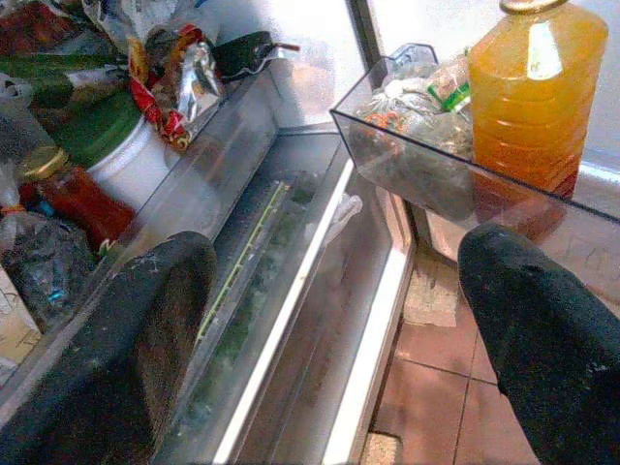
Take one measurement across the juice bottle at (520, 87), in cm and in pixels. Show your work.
Physical size ≈ 7.0 cm
Edges: (470, 77), (590, 103)
Apparent size = sqrt((590 - 470)^2 + (103 - 77)^2) = 123 px
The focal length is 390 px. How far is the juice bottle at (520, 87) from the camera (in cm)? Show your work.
Depth = focal length * physical size / apparent size = 390 * 7.0 / 123 = 22.2 cm
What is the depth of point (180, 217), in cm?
42.1
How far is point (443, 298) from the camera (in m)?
0.702
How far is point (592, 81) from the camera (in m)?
0.219
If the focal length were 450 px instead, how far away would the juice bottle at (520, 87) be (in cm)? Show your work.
Depth = focal length * physical size / apparent size = 450 * 7.0 / 123 = 25.6 cm
